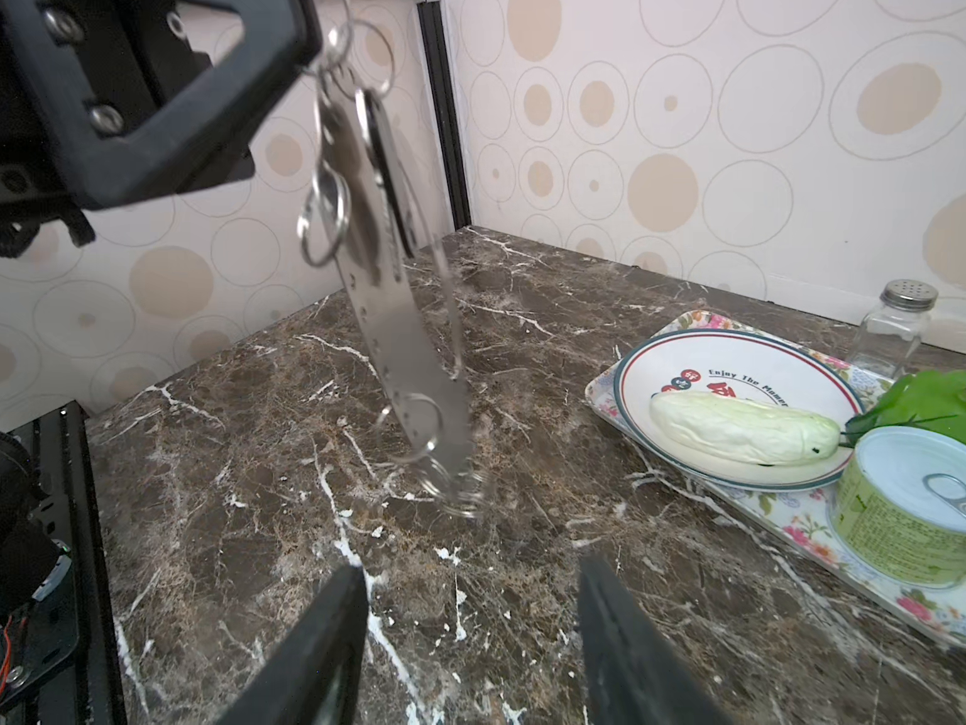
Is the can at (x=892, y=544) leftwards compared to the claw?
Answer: No
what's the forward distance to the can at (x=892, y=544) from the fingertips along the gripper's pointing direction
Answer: 12.3 cm
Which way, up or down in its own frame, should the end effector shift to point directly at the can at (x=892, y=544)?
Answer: Down
